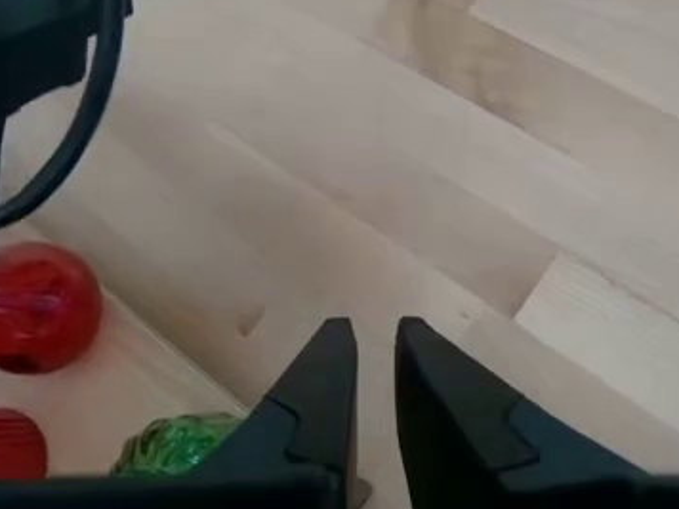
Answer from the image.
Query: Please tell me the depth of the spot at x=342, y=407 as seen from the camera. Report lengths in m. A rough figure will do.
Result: about 0.07 m
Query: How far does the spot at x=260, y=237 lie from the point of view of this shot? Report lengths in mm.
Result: about 371 mm
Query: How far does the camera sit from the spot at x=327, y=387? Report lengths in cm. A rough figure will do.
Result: about 8 cm
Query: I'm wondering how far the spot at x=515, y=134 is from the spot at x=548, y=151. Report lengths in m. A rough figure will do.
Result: about 0.02 m
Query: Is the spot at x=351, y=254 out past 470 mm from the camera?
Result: no
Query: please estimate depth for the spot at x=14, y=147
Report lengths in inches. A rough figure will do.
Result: about 17 in
